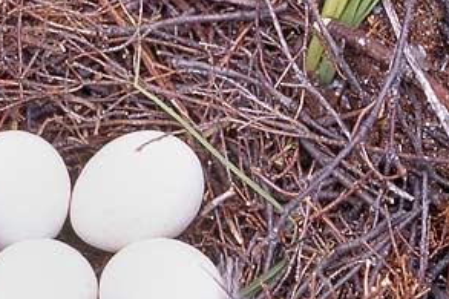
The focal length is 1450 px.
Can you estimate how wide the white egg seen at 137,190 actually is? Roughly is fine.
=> 34 mm
